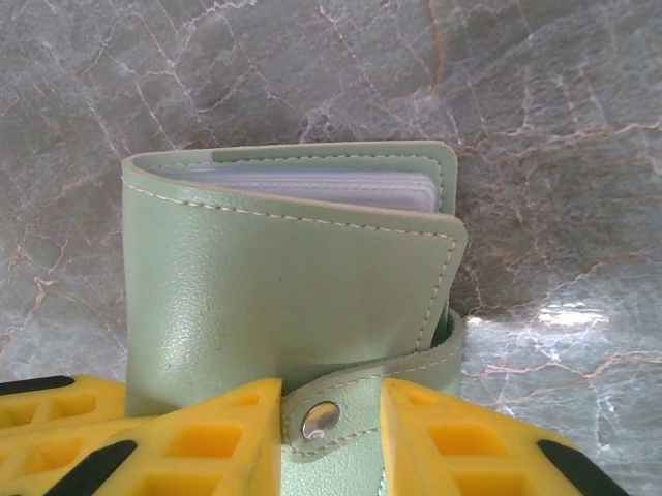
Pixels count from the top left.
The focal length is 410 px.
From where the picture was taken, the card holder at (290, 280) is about 8.5 centimetres away.
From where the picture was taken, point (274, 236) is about 8.2 centimetres away.
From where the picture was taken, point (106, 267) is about 15.3 centimetres away.
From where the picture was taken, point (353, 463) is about 9.6 centimetres away.
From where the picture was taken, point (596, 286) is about 9.2 centimetres away.
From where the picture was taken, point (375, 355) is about 9.1 centimetres away.
